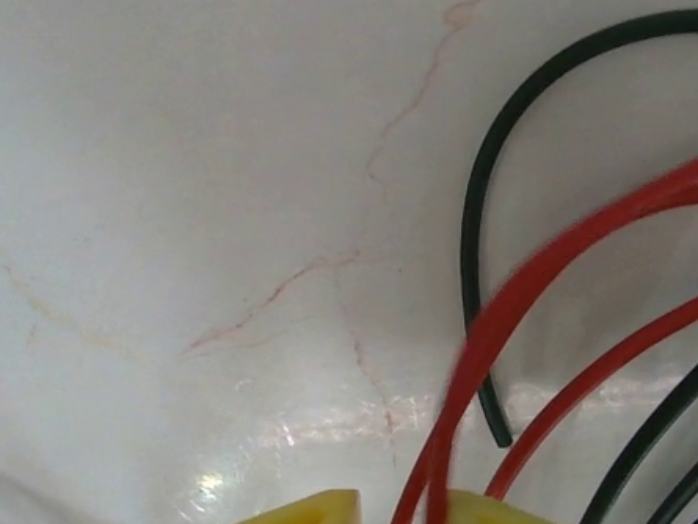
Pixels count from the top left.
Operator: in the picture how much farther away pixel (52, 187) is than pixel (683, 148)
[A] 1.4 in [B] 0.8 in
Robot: [A]
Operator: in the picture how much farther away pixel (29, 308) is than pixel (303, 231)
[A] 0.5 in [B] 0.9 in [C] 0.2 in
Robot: [B]
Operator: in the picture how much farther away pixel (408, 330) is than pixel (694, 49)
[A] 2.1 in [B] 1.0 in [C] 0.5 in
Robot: [B]
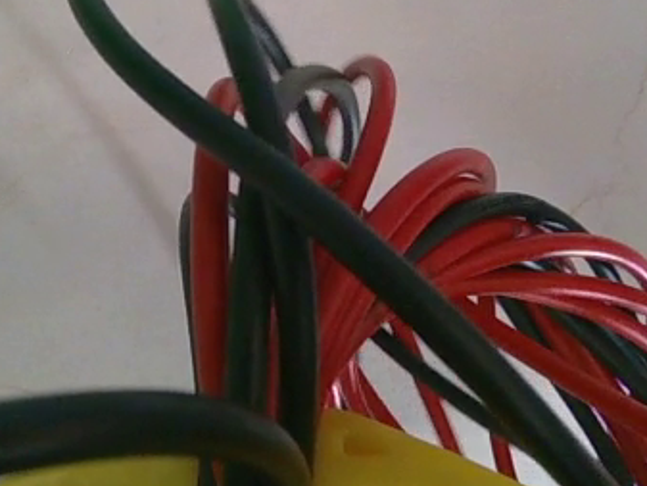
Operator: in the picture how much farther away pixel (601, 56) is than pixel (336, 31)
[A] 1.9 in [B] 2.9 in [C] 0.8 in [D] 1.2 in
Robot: [A]
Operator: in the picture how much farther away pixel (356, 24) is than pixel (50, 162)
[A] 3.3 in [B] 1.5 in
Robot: [B]
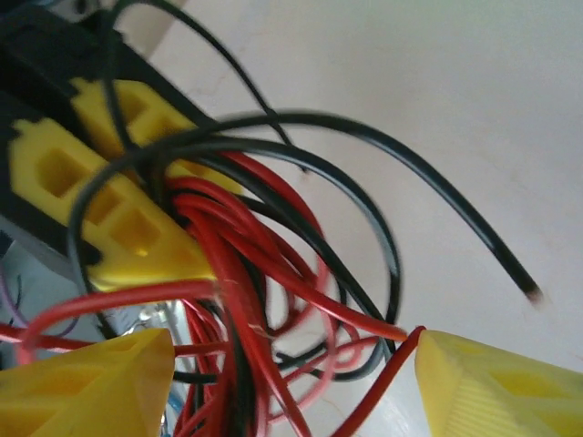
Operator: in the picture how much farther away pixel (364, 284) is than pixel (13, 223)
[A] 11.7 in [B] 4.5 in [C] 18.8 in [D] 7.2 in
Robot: [D]
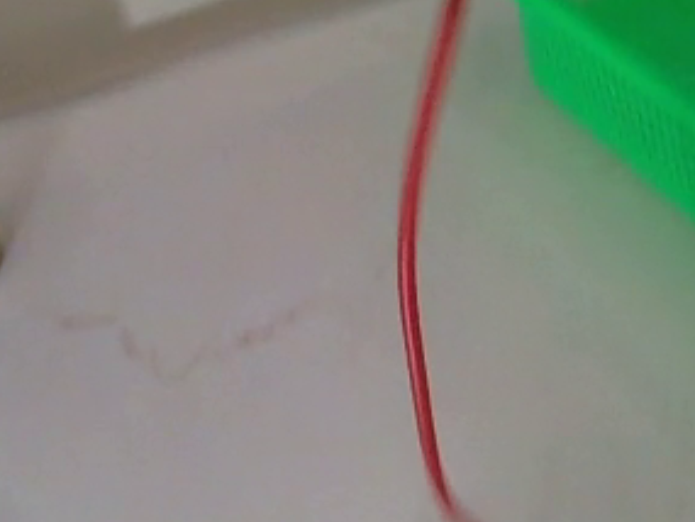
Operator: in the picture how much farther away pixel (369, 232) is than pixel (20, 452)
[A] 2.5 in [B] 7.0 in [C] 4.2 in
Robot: [A]
